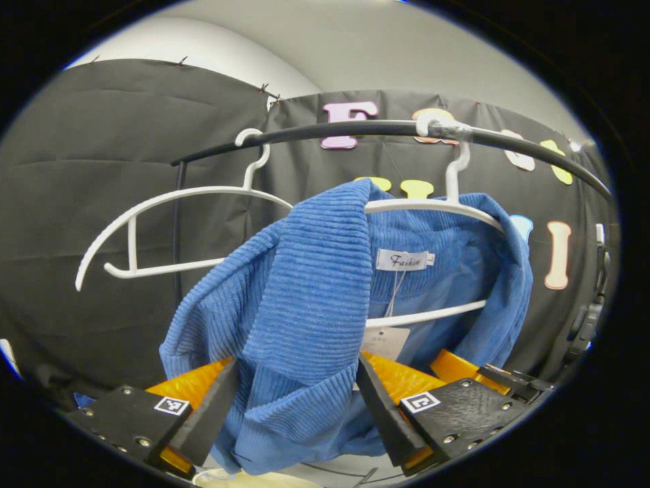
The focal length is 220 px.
From this vantage point, how far off is the black rail seen at <376, 129>? Use a full sentence.
Seen from the camera, the black rail seen at <376, 129> lies at a depth of 6.9 in.

Let me check the distance from the surface at <209, 215> to the black rail seen at <376, 129>. Use a full sentence.
Going straight from the surface at <209, 215> to the black rail seen at <376, 129> covers 32.8 in.

Tell which is farther away: the surface at <248, 253> or the surface at <310, 123>. Use a full sentence.
Of the pair the surface at <248, 253> and the surface at <310, 123>, the one farther out is the surface at <310, 123>.

How far does the surface at <168, 363> lie from the point of view of this shot? Use a full sentence.
The image puts the surface at <168, 363> at a depth of 4.0 in.

From the camera's viewpoint, is the blue corduroy jacket seen at <301, 305> closer in than the surface at <209, 215>? Return a boolean.
True

Is the surface at <395, 155> or is the surface at <355, 246> the farther one from the camera? Use a full sentence.
Of the surface at <395, 155> and the surface at <355, 246>, the more remote from the camera is the surface at <395, 155>.

What's the as-the-crow-flies distance from the blue corduroy jacket seen at <301, 305> to the surface at <168, 363>? Use a full sentence.
From the blue corduroy jacket seen at <301, 305> to the surface at <168, 363> it is 4.6 in.

How far is the surface at <298, 257> from where the picture was taken? Use a full sentence.
The z-distance from the camera to the surface at <298, 257> is 4.3 in.

